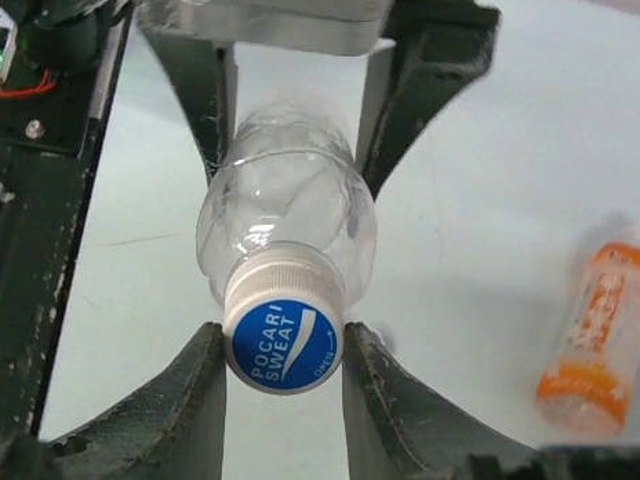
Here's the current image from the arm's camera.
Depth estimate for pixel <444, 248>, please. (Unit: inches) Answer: 21.7 in
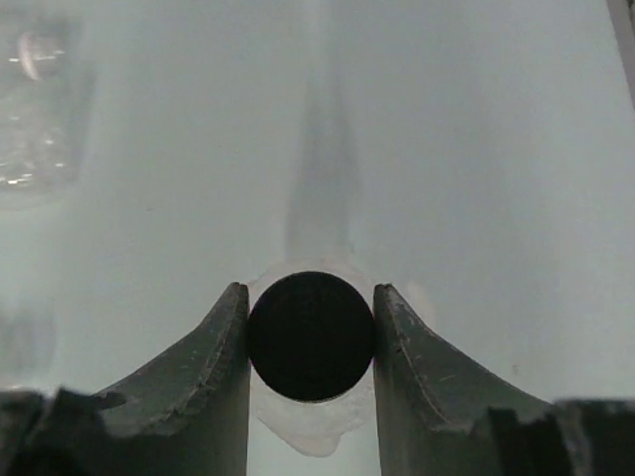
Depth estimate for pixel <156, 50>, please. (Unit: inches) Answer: 15.6 in
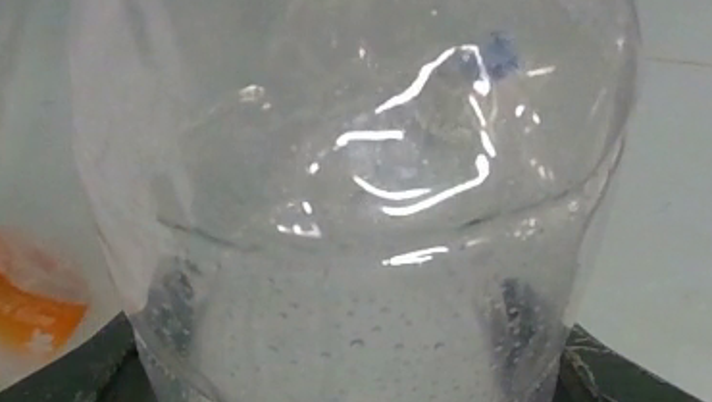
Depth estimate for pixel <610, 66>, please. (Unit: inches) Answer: 13.7 in
